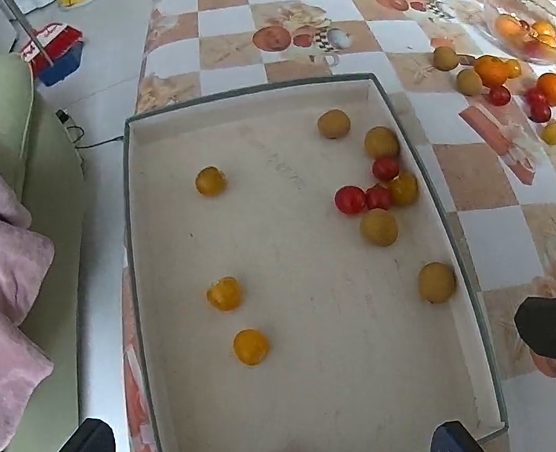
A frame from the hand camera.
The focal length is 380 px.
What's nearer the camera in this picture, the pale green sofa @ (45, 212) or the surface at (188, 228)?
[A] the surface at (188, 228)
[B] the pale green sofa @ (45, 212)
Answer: A
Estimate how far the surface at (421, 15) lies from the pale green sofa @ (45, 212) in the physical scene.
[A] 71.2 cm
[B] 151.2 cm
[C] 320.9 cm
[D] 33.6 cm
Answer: A
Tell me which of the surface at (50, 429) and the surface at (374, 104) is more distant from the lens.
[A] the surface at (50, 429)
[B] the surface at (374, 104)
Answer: A
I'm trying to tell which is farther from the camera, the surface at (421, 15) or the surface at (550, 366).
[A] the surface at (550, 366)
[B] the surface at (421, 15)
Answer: B
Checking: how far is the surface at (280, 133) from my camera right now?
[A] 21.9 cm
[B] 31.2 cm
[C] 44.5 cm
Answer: B
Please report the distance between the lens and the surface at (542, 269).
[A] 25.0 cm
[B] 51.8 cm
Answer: A
